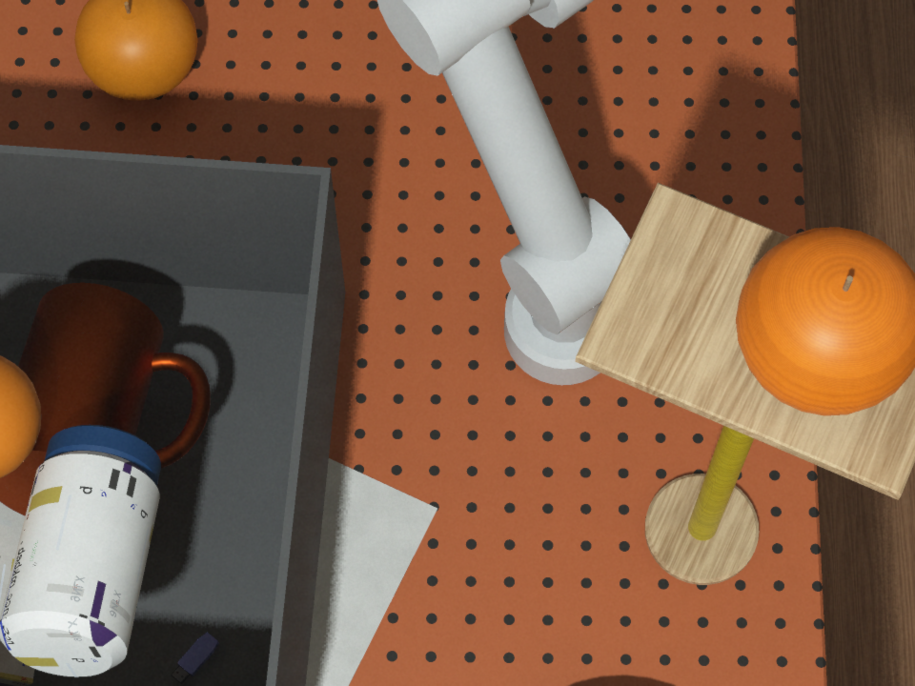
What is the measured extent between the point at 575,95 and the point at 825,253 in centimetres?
47.1

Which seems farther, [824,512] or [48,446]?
[824,512]

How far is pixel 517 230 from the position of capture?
1.162 m

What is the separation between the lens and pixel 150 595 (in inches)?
48.22

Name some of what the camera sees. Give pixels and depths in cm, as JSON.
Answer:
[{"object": "plug", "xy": [194, 657], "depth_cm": 120.7}]

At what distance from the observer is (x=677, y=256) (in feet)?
3.172

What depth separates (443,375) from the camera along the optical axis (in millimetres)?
1276

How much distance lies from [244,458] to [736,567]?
285 mm

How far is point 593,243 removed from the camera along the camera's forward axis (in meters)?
1.168

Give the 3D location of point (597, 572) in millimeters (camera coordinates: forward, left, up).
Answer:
(1234, -79, -129)

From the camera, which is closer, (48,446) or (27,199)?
(48,446)

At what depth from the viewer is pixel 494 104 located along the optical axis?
1.101 meters

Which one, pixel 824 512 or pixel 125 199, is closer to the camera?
pixel 125 199

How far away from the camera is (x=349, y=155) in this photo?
1326 millimetres

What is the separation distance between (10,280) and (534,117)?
359 millimetres

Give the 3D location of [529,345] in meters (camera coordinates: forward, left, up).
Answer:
(1.245, -0.041, -0.001)

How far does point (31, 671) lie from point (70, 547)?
0.506 ft

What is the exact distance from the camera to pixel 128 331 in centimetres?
118.6
